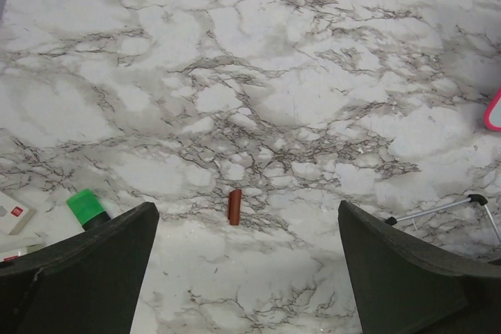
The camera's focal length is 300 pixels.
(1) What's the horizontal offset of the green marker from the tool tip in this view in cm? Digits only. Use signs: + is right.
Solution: -17.9
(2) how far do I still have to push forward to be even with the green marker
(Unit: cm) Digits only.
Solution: 9.5
